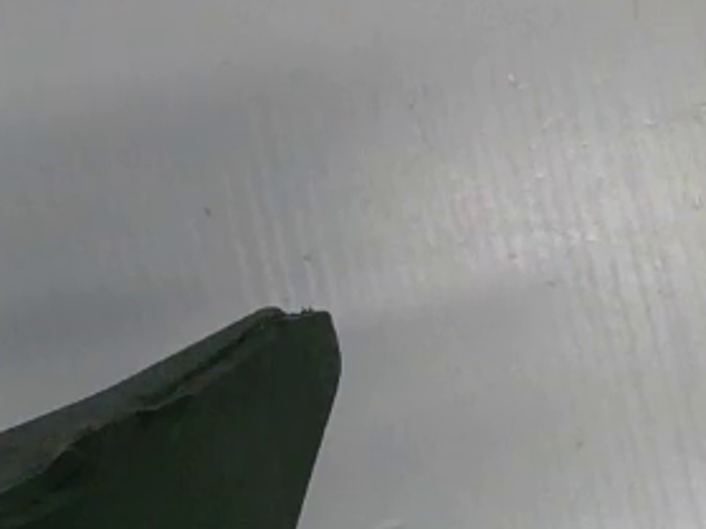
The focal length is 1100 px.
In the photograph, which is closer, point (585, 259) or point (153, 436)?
point (153, 436)

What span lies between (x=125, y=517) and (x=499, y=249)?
188mm

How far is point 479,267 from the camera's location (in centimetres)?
28.3

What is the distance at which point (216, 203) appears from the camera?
0.924ft

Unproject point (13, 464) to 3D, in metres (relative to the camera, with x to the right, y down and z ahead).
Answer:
(-0.027, 0.016, 0.103)

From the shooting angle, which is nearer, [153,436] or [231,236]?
[153,436]

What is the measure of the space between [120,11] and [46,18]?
0.053 feet

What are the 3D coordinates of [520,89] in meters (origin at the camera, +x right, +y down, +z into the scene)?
(0.043, -0.045, 0.281)

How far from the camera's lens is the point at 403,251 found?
0.926 ft

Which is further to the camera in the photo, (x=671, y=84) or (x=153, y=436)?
(x=671, y=84)

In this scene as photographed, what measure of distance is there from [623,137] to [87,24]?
0.133 m

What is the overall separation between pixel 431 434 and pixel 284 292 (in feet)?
0.166

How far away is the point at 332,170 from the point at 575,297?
0.227 feet

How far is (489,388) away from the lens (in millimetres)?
284

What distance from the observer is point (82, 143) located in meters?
0.281

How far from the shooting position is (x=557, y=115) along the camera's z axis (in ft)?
0.923

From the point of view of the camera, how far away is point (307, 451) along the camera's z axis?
0.154 meters

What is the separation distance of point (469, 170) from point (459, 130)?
0.035ft

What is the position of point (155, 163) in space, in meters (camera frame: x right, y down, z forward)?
(-0.045, -0.024, 0.281)

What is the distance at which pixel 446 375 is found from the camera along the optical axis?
0.930ft

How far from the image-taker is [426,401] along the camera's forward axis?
28.4cm
